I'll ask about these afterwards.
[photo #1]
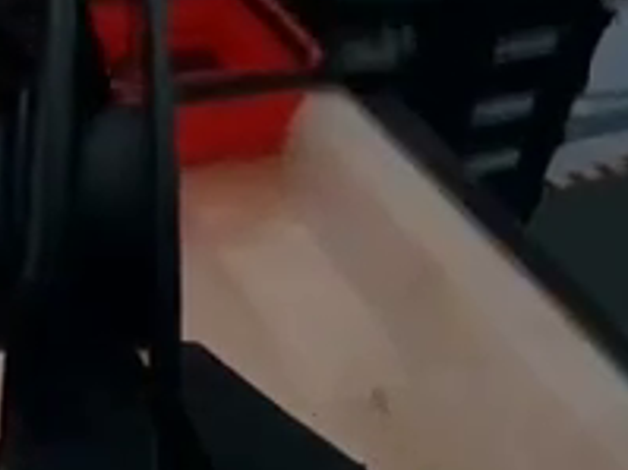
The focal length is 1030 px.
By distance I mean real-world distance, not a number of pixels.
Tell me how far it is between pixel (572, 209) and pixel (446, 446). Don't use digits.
one hundred fifty-four centimetres
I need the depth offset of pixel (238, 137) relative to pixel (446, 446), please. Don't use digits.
ten centimetres
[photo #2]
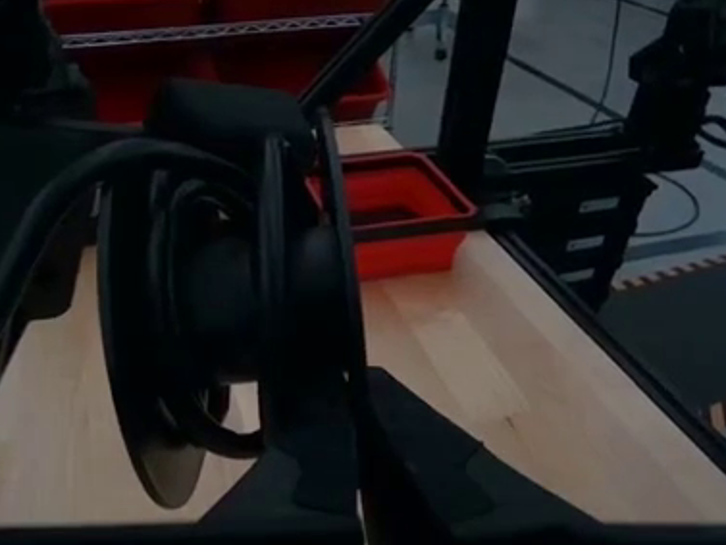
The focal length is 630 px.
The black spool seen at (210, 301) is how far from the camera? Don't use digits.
twelve centimetres
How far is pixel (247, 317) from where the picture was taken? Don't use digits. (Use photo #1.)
forty-one centimetres
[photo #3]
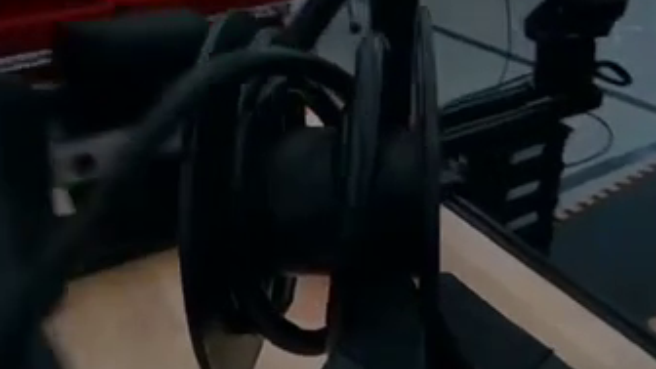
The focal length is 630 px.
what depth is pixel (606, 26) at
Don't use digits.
sixty-seven centimetres
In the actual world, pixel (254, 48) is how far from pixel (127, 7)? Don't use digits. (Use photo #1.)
seven centimetres
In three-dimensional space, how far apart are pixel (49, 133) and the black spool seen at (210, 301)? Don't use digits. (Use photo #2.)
five centimetres
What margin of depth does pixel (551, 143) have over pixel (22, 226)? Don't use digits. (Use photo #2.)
fifty-five centimetres
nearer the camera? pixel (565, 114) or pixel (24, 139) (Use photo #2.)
pixel (24, 139)
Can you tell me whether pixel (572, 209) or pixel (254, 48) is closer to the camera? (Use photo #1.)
pixel (254, 48)
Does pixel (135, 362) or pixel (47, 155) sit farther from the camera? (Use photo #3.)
pixel (135, 362)
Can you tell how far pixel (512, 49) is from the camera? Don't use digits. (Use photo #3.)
three hundred twenty-three centimetres
